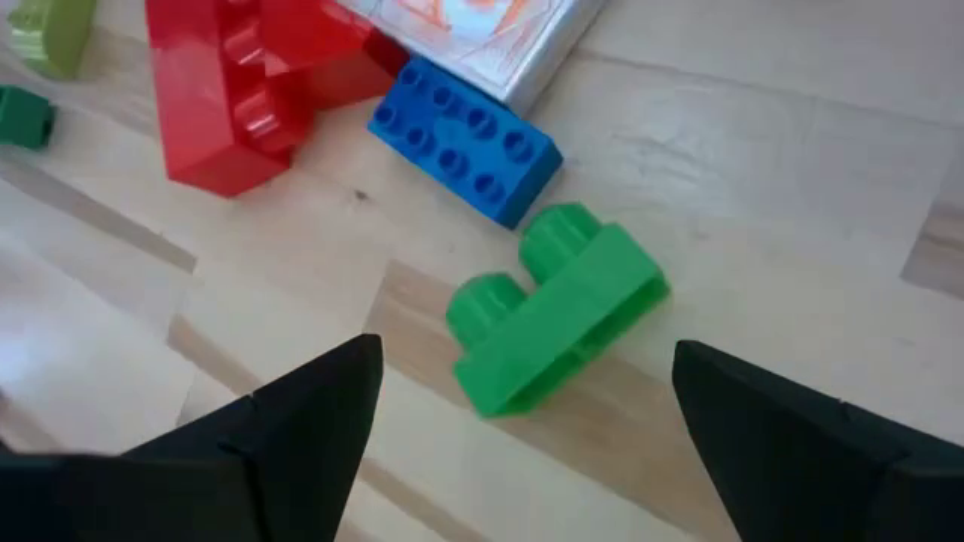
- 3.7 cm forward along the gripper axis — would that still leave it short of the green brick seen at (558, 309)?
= nope
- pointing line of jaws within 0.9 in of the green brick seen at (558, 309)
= yep
